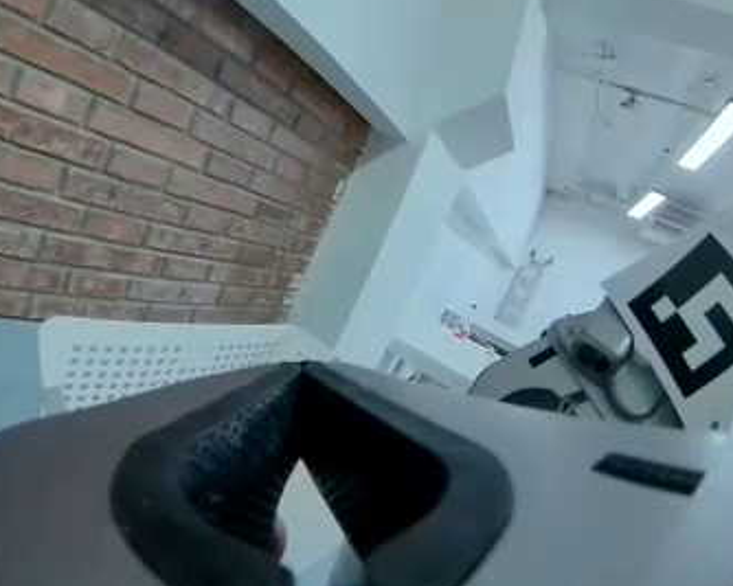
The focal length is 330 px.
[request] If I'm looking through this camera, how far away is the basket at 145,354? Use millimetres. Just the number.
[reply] 312
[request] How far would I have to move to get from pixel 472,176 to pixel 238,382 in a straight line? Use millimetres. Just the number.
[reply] 1627
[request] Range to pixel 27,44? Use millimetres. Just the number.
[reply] 213
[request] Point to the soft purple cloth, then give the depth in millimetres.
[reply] Not in view.
